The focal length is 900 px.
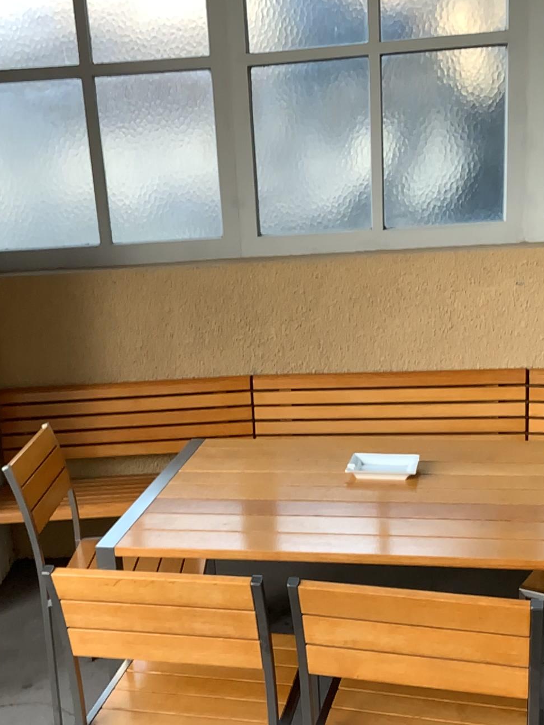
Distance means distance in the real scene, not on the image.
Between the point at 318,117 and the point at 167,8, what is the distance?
73 cm

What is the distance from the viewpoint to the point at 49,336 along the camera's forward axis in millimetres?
3693

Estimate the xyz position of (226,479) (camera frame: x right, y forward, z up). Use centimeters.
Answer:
(-13, 261, -34)

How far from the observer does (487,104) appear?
354 centimetres

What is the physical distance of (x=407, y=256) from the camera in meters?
3.57

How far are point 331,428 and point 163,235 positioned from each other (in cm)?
108

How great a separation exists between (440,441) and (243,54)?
5.65 feet

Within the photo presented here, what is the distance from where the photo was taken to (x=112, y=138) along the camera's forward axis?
147 inches

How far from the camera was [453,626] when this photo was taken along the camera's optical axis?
1.59m

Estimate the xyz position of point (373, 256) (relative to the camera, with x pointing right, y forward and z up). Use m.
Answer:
(0.40, 3.60, 0.42)

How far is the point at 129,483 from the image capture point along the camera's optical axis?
11.8 feet

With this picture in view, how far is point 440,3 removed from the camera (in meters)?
3.50

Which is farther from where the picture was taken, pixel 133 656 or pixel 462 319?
pixel 462 319

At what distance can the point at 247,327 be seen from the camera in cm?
369

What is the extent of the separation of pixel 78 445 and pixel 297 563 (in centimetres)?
189

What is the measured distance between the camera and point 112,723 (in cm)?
194

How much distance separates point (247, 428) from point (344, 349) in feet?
1.67

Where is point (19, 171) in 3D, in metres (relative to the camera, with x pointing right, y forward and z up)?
(-1.04, 3.74, 0.78)

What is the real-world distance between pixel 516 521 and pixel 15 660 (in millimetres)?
1834
